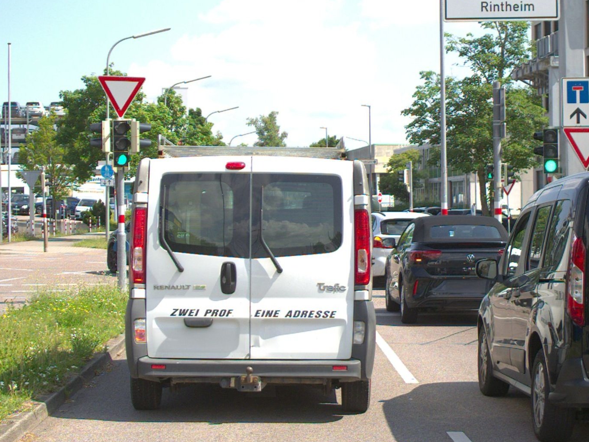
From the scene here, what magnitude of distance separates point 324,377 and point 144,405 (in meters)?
1.46

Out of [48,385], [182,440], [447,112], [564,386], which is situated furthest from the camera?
[447,112]

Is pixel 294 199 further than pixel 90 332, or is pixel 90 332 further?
pixel 90 332

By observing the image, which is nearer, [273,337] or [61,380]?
[273,337]

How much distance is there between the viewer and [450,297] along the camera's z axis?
1983 centimetres

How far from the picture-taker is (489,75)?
6973cm

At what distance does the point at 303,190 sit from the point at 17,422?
8.38ft

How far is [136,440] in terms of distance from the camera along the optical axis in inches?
398

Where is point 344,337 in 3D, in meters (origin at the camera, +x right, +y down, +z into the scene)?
(0.35, 0.83, 10.57)

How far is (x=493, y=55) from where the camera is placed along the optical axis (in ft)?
222

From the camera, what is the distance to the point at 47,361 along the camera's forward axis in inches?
495

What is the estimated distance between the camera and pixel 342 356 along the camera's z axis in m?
10.5

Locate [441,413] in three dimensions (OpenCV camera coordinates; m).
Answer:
(1.15, 1.50, 11.54)

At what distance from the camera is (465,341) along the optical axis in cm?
1791

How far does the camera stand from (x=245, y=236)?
12.7m

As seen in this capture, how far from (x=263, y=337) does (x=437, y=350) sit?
22.1 ft

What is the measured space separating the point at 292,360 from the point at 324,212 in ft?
8.29

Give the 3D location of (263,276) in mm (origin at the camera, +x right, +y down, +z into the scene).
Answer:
(-223, 394, 10507)

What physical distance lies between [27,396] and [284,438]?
6.88 feet

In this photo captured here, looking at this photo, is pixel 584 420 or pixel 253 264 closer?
pixel 584 420

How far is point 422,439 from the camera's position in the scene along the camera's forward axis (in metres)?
10.2

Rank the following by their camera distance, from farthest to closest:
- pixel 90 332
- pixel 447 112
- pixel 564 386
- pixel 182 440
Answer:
pixel 447 112, pixel 90 332, pixel 182 440, pixel 564 386

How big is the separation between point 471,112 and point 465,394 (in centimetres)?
5635
